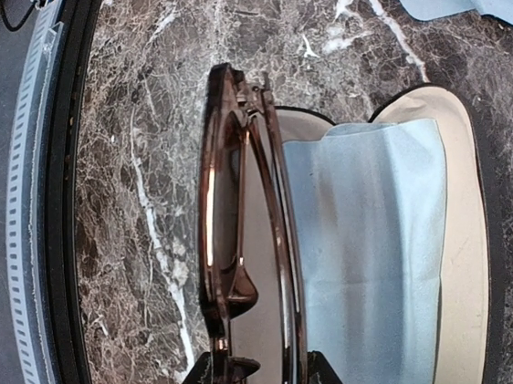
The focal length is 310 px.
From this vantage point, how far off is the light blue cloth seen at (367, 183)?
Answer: It's roughly 12.1 centimeters from the lens.
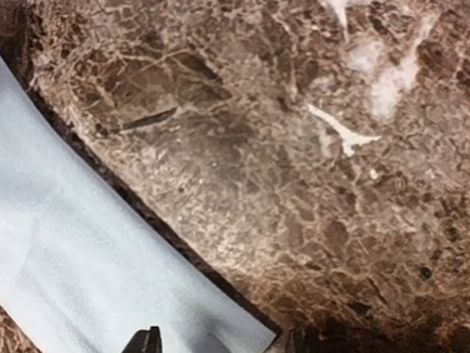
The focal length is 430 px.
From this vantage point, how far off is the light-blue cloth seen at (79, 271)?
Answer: It's roughly 12.0 centimeters from the lens.
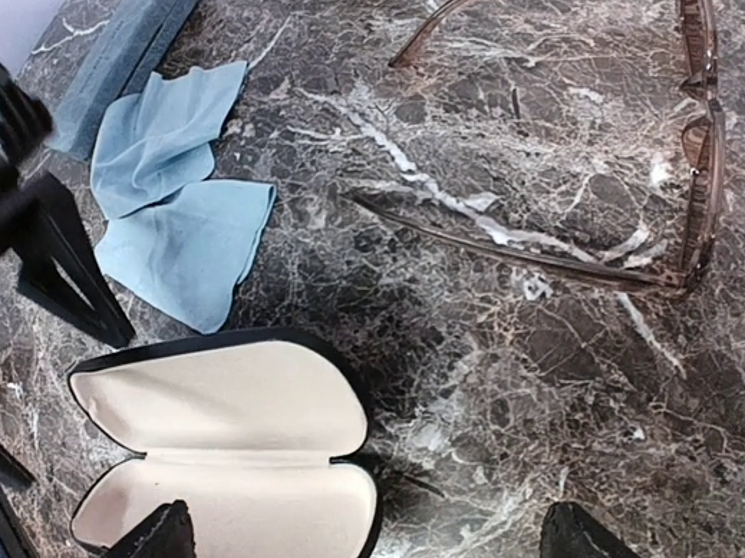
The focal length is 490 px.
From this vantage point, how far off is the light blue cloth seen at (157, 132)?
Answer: It's roughly 29.7 centimeters from the lens.
